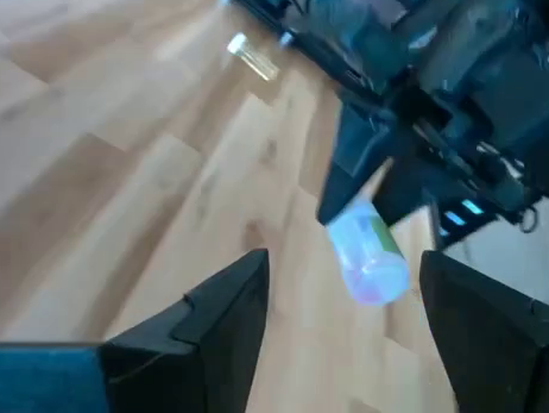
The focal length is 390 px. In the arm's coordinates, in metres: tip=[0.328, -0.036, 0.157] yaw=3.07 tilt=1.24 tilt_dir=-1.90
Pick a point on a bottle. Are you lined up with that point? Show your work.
Bottle: pixel (371, 260)
Going straight down, the gripper lands: below the image
Offset right in the image ≈ 0.060 m
Offset up in the image ≈ 0.061 m
Image right, in the arm's axes = (cos(yaw), sin(yaw)) = (cos(3.07), sin(3.07)) = (-0.997, 0.072)
Image up, in the arm's axes = (-sin(yaw), cos(yaw)) = (-0.072, -0.997)
Move = offset right × image right + offset up × image up = 0.060 × (-0.997, 0.072) + 0.061 × (-0.072, -0.997) = (-0.064, -0.056) m
New position = tip + move = (0.328, -0.036) + (-0.064, -0.056) = (0.264, -0.092) m
Length of the move = √((-0.064)² + (-0.056)²) = 0.085 m
Lined up (within 0.02 m)? 0.085 ≥ 0.02, so no
